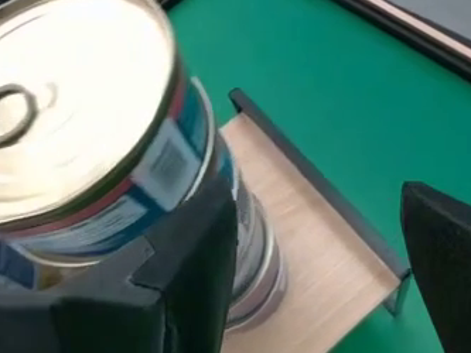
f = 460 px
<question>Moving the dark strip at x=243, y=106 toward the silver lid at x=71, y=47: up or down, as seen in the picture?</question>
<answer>up</answer>
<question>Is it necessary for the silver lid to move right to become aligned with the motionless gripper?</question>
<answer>yep</answer>
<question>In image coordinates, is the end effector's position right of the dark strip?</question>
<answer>yep</answer>
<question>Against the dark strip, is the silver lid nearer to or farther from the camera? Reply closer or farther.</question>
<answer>closer</answer>
